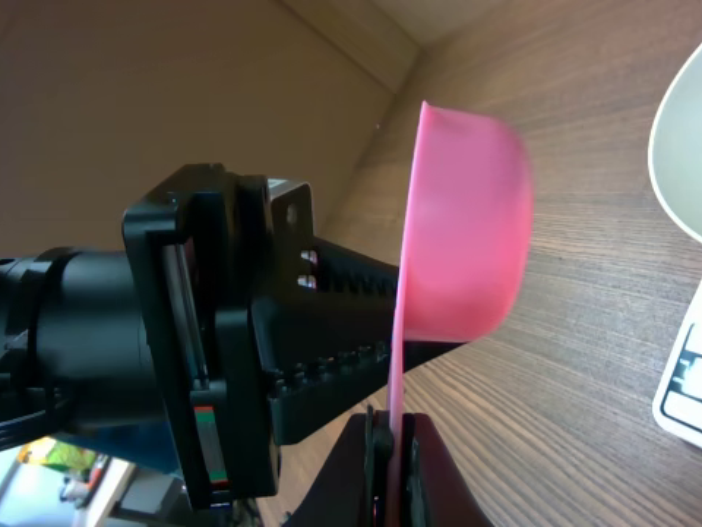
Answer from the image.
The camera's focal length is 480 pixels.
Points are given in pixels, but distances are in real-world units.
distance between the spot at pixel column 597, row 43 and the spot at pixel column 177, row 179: 48.2 cm
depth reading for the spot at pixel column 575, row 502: 27.8 cm
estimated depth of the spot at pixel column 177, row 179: 14.9 cm
